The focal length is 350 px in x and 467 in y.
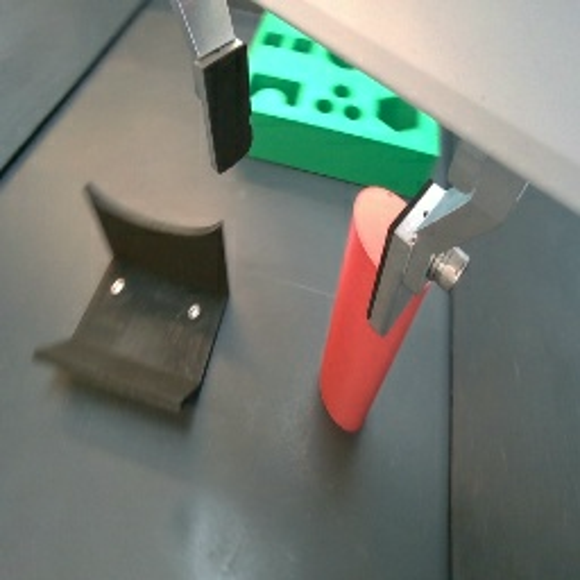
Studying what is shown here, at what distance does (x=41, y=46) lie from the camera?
1.476 ft

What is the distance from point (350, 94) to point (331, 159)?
0.066 metres

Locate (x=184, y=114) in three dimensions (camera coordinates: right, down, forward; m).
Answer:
(-0.129, -0.172, 0.460)

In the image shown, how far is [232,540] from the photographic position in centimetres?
25.1

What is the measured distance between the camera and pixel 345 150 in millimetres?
391

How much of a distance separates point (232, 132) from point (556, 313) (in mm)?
262

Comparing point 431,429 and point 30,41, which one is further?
point 30,41

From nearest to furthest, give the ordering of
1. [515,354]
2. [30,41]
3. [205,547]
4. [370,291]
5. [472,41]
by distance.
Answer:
[472,41], [370,291], [205,547], [515,354], [30,41]

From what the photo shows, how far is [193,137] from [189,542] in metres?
0.341

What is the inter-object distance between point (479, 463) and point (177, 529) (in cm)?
22.2

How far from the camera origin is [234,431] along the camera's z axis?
0.934ft

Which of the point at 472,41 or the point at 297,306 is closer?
the point at 472,41

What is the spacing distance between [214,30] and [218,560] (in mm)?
244

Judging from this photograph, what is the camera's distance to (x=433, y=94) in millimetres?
71

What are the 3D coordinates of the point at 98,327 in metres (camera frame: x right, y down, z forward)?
(-0.164, 0.025, 0.311)

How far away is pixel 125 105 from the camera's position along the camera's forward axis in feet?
1.521

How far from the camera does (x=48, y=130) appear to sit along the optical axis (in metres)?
0.434

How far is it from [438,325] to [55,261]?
0.378 metres

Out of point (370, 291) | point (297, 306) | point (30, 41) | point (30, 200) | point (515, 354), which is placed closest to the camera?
point (370, 291)

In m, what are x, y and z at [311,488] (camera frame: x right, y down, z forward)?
(0.021, 0.113, 0.268)

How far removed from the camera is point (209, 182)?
1.333 feet

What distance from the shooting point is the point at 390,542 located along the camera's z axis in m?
0.254

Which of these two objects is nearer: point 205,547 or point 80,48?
point 205,547
